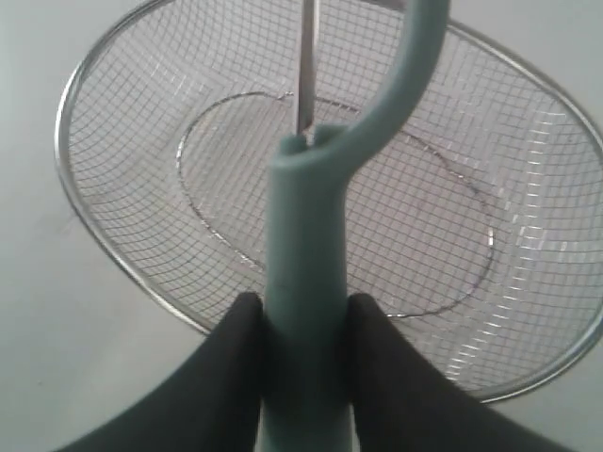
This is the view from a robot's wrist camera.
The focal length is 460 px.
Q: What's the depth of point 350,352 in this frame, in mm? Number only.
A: 105
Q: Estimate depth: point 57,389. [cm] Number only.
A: 27.7
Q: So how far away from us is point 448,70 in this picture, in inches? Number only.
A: 11.1
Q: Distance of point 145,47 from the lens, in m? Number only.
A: 0.308
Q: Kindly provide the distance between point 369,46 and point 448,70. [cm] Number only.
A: 5.3
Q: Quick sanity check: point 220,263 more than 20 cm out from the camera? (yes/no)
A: yes
